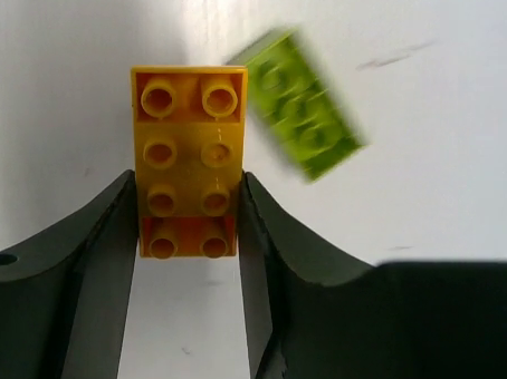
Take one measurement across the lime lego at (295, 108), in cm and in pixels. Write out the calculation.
True size ≈ 7.2 cm
Edge pixels: (254, 41), (332, 167)
Size in the image = √((332 - 254)² + (167 - 41)²) = 148 px
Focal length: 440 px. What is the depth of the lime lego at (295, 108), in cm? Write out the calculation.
Distance = focal length × true size / size in the image = 440 × 7.2 / 148 = 21.4 cm
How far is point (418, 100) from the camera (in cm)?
23.0
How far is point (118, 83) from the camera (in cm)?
20.5
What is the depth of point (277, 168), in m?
0.229
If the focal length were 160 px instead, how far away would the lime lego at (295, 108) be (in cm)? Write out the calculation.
Distance = focal length × true size / size in the image = 160 × 7.2 / 148 = 7.8 cm
